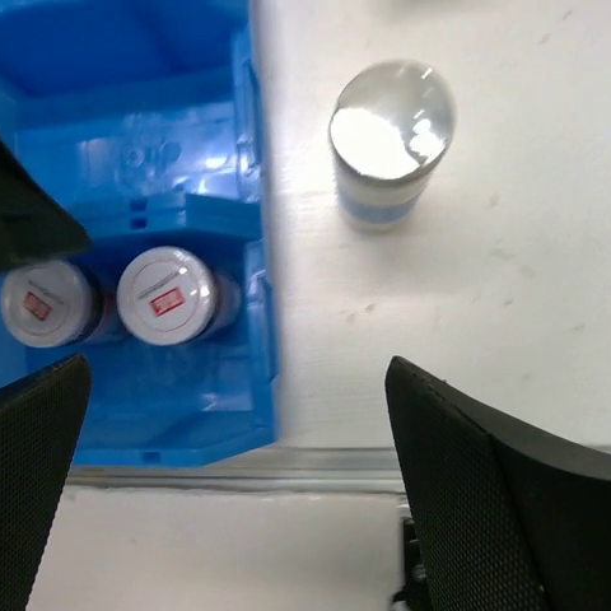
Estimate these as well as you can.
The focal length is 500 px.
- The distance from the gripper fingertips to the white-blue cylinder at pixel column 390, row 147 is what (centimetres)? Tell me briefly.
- Approximately 14.6 cm.
